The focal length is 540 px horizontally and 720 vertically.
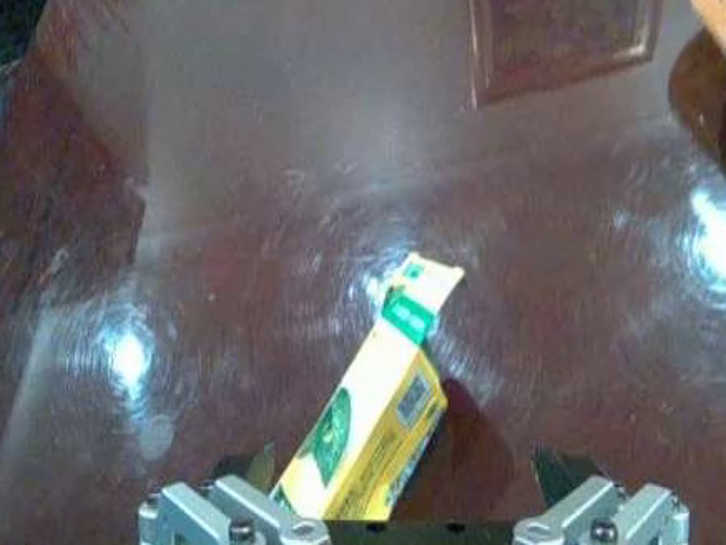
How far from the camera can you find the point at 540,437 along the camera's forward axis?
23.2cm

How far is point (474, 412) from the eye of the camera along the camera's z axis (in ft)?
0.79

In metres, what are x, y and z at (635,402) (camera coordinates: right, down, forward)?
(0.117, 0.042, 0.227)

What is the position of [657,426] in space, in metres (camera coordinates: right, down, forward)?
(0.123, 0.048, 0.221)

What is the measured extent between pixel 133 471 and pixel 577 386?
8.50 inches

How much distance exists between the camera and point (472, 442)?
236mm

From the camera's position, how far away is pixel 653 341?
0.24 metres

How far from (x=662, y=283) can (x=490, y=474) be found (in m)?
0.11

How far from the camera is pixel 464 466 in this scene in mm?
234

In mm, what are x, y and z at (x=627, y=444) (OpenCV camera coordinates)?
(111, 54, 221)

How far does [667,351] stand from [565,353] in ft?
0.14

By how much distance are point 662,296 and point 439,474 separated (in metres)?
0.12

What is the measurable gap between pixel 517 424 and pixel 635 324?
65 millimetres

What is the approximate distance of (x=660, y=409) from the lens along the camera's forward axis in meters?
0.22

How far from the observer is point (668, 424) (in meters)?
0.22

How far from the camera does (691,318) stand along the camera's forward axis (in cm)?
23.6

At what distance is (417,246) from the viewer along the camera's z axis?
0.957ft
